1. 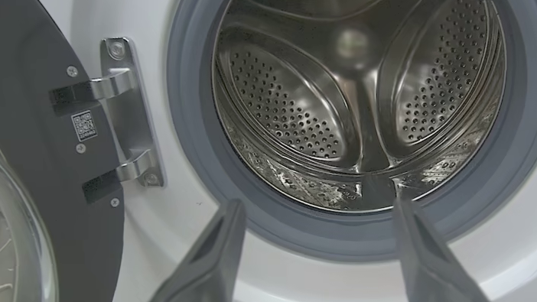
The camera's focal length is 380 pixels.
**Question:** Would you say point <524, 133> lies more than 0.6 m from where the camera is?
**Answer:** no

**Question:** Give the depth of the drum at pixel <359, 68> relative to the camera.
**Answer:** about 0.688 m

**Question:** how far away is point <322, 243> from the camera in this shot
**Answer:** about 0.396 m

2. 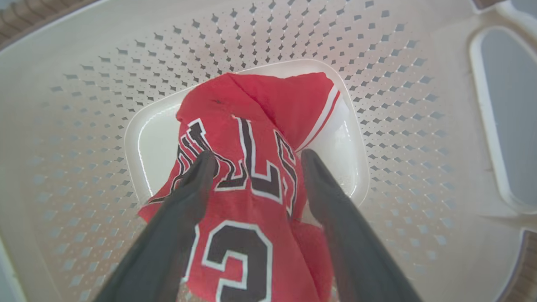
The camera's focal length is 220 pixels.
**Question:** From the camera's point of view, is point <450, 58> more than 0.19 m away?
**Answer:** no

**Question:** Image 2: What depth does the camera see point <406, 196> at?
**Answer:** about 0.206 m

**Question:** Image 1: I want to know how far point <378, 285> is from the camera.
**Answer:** about 0.403 m

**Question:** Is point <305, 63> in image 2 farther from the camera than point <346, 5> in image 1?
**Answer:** no

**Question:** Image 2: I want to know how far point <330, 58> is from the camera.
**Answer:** about 0.212 m

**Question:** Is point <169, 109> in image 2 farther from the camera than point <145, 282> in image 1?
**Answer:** no

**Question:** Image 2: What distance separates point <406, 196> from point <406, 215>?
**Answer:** about 0.017 m

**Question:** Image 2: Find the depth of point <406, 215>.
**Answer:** about 0.204 m

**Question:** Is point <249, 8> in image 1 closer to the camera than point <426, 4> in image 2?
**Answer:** no

